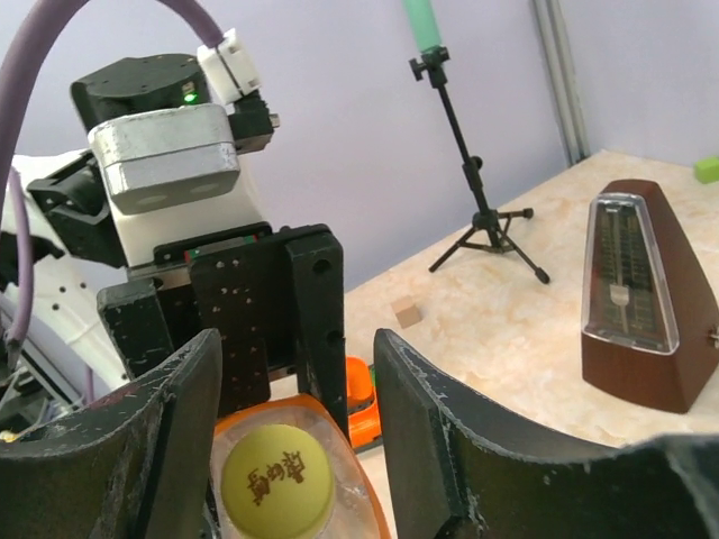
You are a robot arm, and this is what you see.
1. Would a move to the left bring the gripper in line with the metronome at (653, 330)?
no
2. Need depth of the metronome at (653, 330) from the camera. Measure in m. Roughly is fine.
It's 0.41m away.
